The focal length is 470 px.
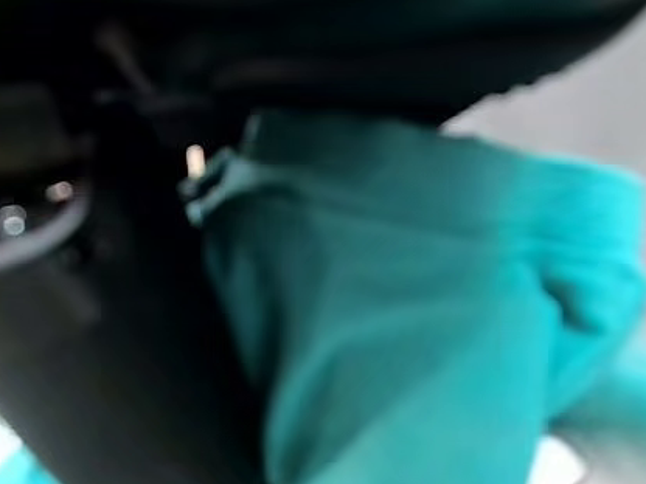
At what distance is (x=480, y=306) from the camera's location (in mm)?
78

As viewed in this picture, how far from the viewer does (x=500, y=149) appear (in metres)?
0.083

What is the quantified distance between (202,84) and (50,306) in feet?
0.114

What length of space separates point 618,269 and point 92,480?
9.6 centimetres

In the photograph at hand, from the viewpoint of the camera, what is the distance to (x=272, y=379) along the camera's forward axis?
80 mm

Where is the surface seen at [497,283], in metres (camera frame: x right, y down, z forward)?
(0.029, 0.007, 0.079)

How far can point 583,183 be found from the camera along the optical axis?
87 millimetres

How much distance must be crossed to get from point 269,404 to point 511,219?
52 millimetres

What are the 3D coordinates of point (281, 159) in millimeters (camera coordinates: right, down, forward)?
(-7, -14, 77)

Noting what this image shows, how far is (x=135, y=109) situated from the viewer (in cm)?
6.7

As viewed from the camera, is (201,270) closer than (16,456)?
Yes

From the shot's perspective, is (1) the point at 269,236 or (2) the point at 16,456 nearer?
(1) the point at 269,236

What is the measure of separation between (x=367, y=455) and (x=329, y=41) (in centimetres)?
6.3

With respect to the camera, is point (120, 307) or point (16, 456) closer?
point (120, 307)

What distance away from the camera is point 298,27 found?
55mm

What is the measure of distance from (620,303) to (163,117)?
84 mm

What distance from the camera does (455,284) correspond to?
0.077 metres

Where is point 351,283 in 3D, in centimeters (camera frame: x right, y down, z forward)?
(0.5, 0.7, 7.5)

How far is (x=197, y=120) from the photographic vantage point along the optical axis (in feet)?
0.257

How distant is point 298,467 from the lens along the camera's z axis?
0.262ft

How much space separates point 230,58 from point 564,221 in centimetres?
6.3
